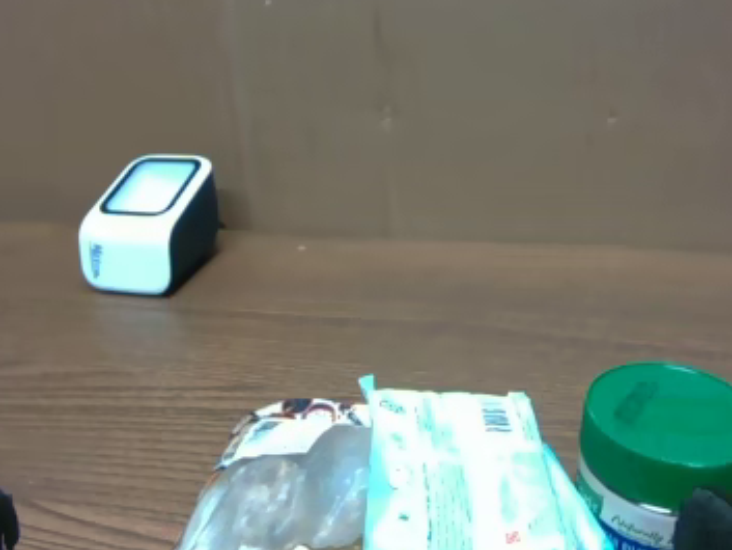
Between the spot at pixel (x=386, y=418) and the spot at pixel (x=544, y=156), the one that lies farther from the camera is the spot at pixel (x=544, y=156).
